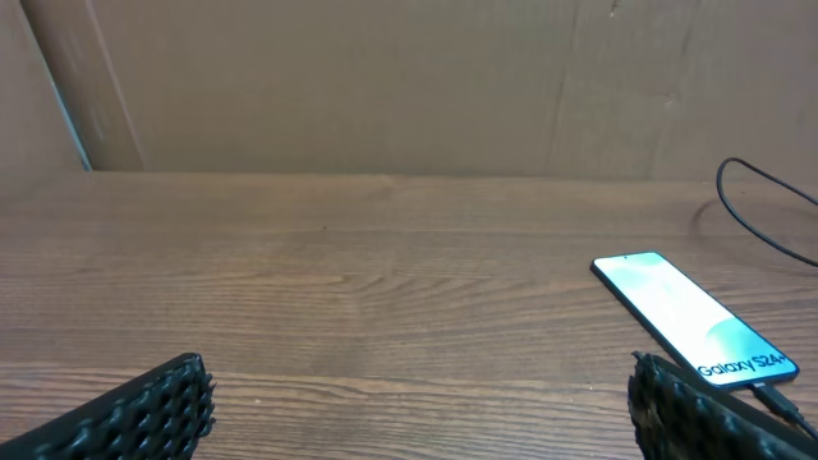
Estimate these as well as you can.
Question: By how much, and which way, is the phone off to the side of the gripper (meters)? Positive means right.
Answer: 0.232

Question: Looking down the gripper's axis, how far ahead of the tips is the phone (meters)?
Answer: 0.185

